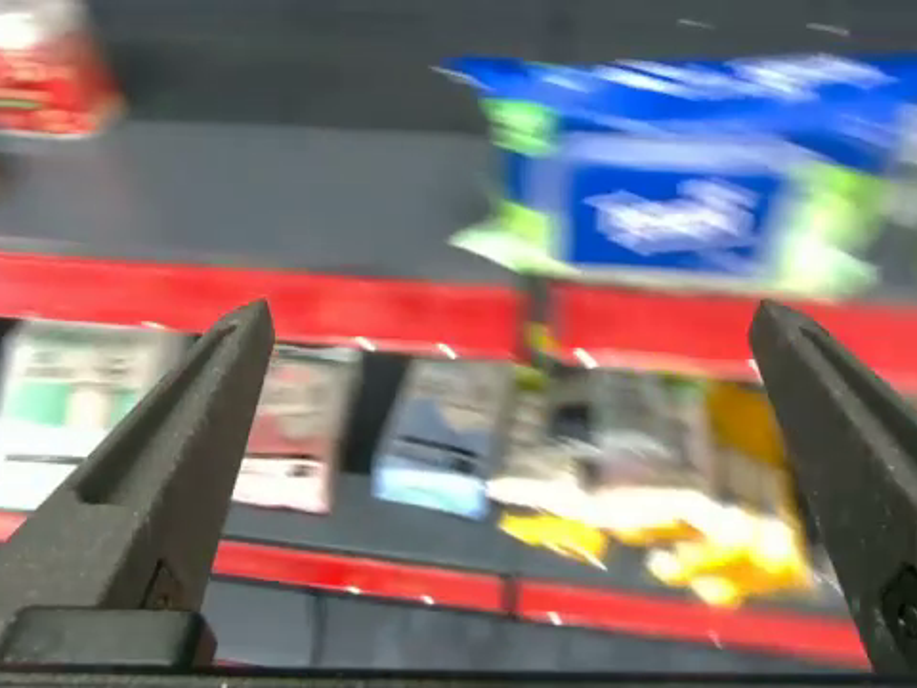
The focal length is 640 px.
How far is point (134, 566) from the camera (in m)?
0.07
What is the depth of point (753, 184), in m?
0.26
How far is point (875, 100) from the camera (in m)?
0.24
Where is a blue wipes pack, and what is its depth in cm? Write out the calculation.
Location: (694, 169)
Edges: (711, 62), (714, 276)
Size in pixels = sqrt((714 - 711)^2 + (276 - 62)^2) = 214 px
Real size: about 9.3 cm
Depth = focal length * real size / size in pixels = 640 * 9.3 / 214 = 27.8 cm
